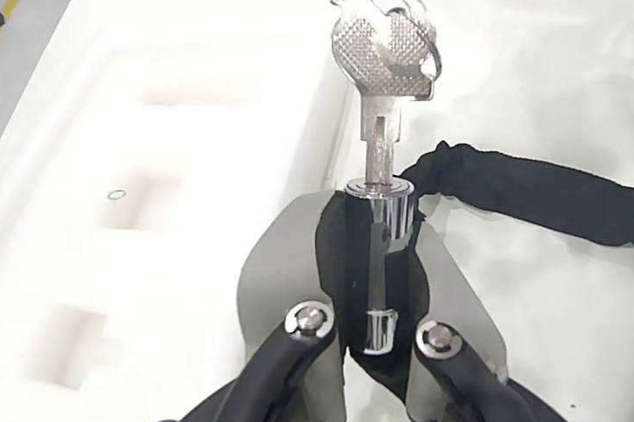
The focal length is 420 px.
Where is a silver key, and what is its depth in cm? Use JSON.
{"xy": [383, 38], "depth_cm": 9.3}
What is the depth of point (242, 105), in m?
0.271
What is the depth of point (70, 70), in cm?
38.1
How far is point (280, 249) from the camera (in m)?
0.096
